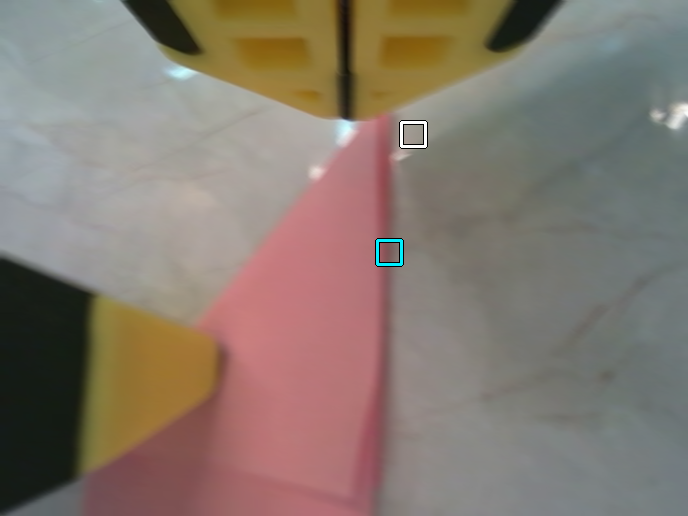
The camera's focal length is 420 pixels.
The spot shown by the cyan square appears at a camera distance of 103 millimetres.
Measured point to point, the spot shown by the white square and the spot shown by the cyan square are 31 millimetres apart.
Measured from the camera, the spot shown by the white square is 108 millimetres away.
